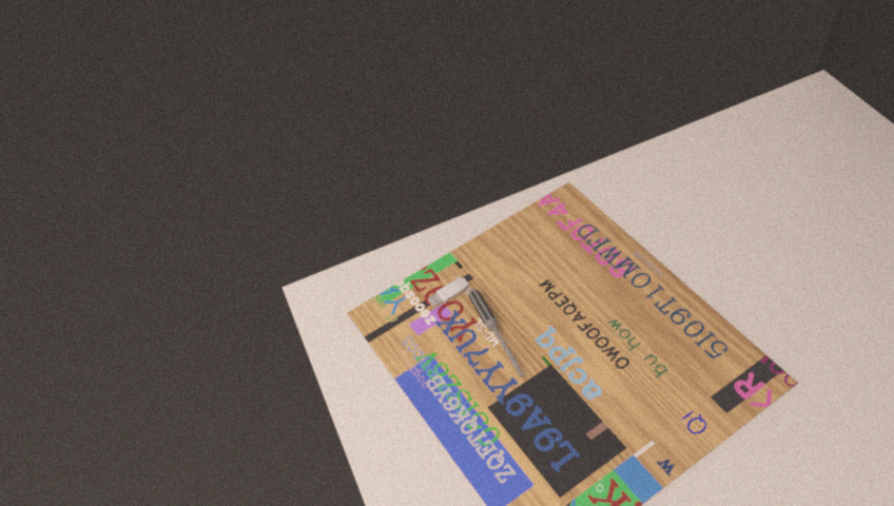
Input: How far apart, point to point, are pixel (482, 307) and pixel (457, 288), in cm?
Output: 4.1
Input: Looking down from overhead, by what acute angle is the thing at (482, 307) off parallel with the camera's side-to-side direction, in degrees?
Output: 66
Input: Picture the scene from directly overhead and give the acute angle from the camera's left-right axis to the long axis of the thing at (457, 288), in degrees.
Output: 34
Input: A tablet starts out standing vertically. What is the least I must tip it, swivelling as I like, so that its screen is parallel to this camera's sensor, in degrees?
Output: 52
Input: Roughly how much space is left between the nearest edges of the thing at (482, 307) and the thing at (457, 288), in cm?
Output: 0.7
